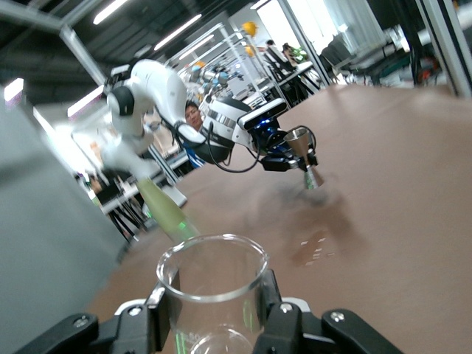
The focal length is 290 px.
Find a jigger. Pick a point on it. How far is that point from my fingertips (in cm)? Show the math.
Where the fingertips would meet: pixel (218, 281), depth ≈ 16.4 cm
Jigger: pixel (297, 136), depth ≈ 55.1 cm
Ahead = object depth - fingertip depth = 55.1 - 16.4 = 38.7 cm
Right of the fingertips ≈ 12.6 cm
Down from the fingertips ≈ -13.9 cm
Total distance = sqrt(ahead^2 + right^2 + down^2) = sqrt(38.7^2 + 12.6^2 + (-13.9)^2) = 43.0 cm
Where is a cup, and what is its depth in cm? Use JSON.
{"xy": [210, 276], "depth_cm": 16.3}
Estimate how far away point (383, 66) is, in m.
1.23
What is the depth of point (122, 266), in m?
1.01
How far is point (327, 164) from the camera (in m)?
0.76
